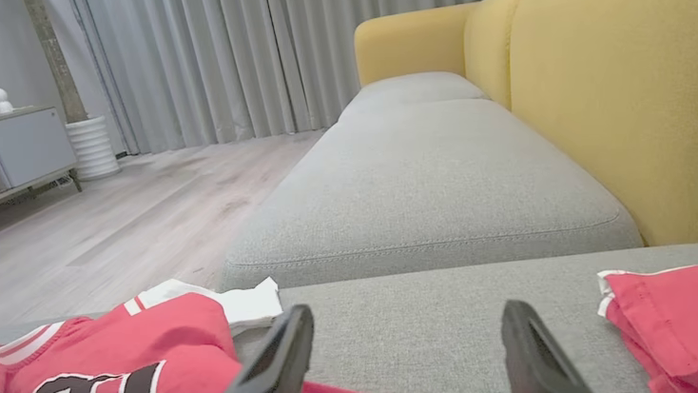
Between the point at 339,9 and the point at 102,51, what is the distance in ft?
5.743

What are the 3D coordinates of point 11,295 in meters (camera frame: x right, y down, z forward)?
(-1.084, 0.321, 1.578)

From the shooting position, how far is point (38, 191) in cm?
311.0

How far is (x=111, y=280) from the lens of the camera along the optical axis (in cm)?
153.0

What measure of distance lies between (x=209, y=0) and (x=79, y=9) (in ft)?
3.091

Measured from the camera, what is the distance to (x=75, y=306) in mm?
1392

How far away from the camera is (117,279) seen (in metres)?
1.536

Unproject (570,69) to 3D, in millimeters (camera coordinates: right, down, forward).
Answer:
(408, -233, 877)

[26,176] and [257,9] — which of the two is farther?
[257,9]

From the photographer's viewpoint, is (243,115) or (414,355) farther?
(243,115)

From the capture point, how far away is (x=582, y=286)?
32.7cm

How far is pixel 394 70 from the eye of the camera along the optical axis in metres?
2.753

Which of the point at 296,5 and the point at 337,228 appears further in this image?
the point at 296,5

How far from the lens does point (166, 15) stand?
3.658 metres

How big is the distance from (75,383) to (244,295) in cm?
17.5

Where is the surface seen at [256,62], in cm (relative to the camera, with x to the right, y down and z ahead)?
(-64.9, -93.7, 366.3)

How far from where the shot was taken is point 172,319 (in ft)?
0.914

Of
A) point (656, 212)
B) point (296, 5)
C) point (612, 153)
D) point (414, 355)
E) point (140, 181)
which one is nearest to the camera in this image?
point (414, 355)

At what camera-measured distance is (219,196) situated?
2.293 metres

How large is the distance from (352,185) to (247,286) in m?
0.228

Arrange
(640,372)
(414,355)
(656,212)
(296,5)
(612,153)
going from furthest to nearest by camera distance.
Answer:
(296,5) → (612,153) → (656,212) → (414,355) → (640,372)

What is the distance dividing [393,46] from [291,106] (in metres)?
1.214

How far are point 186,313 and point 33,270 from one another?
1.805 metres
